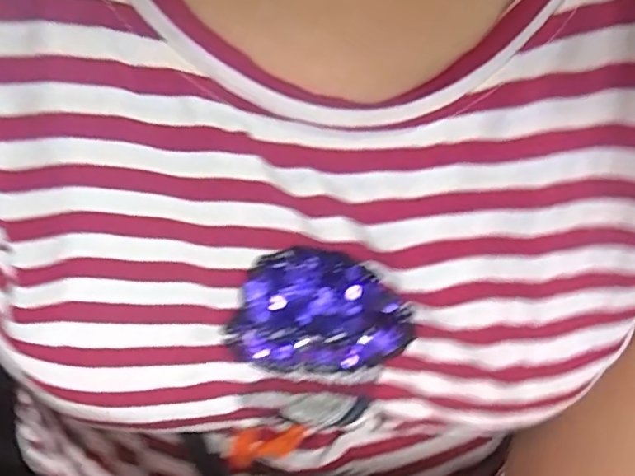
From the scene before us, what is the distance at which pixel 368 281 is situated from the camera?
0.716 feet

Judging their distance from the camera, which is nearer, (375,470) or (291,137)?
(291,137)

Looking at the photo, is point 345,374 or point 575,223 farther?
point 345,374

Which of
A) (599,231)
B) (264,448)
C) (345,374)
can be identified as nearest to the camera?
(599,231)

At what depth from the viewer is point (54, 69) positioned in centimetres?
18.2

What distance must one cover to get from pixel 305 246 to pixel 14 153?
102 mm

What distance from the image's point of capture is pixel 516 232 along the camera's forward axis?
0.205 metres

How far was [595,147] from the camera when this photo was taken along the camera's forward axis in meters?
0.191

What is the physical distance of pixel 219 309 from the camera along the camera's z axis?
223 millimetres

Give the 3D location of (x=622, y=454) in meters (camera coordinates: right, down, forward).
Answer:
(0.136, 0.097, 0.261)

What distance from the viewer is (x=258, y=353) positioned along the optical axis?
0.230 meters

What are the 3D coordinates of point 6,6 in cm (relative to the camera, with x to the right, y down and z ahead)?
(-9.1, -6.8, 17.2)

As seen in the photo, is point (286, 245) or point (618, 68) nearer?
point (618, 68)

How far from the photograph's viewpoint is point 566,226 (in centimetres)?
20.3

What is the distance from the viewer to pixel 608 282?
0.689 ft

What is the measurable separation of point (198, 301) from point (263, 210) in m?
0.045

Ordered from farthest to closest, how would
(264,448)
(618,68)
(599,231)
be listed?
1. (264,448)
2. (599,231)
3. (618,68)

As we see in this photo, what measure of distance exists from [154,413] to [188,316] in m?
0.046

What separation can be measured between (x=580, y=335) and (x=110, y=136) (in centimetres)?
18.5

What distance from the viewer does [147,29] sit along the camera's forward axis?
0.576 ft

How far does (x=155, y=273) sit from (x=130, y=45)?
0.082 metres

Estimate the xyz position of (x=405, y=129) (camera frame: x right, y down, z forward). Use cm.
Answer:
(2.8, -3.5, 19.0)

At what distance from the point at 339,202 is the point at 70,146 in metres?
0.091
